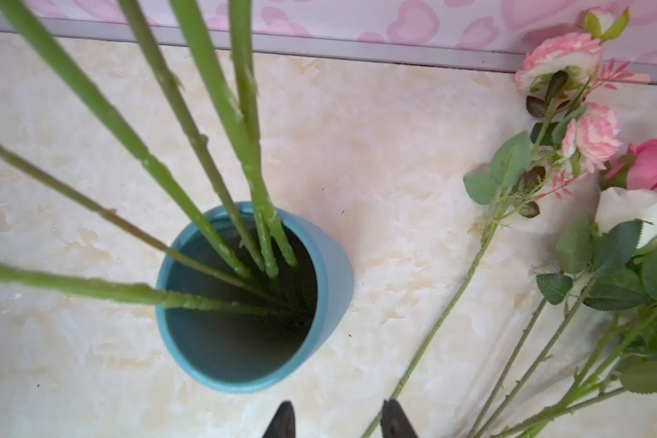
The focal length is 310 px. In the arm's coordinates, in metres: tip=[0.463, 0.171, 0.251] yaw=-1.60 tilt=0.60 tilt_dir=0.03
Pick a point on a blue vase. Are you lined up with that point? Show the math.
Blue vase: pixel (216, 357)
Where the gripper would land if it went straight down: (341, 325)
Error right in the image ~ -0.052 m
Error up in the image ~ 0.009 m, after correcting for the viewing angle (in raw pixels, the point is below the landing spot)
Image right, in the arm's axes = (cos(yaw), sin(yaw)) = (cos(-1.60), sin(-1.60)) = (-0.029, -1.000)
Image up, in the arm's axes = (-sin(yaw), cos(yaw)) = (1.000, -0.029)
Move = error right * image right + error up * image up = -0.052 * (-0.029, -1.000) + 0.009 * (1.000, -0.029) = (0.011, 0.052) m
Target = tip + move = (0.463, 0.171) + (0.011, 0.052) = (0.474, 0.223) m
Distance to move = sqrt(0.011**2 + 0.052**2) = 0.053 m
Lined up (within 0.02 m)? 0.053 >= 0.02, so no
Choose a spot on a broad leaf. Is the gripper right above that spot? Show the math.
Broad leaf: pixel (651, 376)
Where the gripper would land if it went straight down: (341, 325)
Error right in the image ~ 0.260 m
Error up in the image ~ -0.033 m
Image right, in the arm's axes = (cos(yaw), sin(yaw)) = (cos(-1.60), sin(-1.60)) = (-0.029, -1.000)
Image up, in the arm's axes = (-sin(yaw), cos(yaw)) = (1.000, -0.029)
Move = error right * image right + error up * image up = 0.260 * (-0.029, -1.000) + (-0.033) * (1.000, -0.029) = (-0.041, -0.259) m
Target = tip + move = (0.463, 0.171) + (-0.041, -0.259) = (0.422, -0.088) m
Distance to move = sqrt((-0.041)**2 + (-0.259)**2) = 0.262 m
Lined up (within 0.02 m)? 0.262 >= 0.02, so no
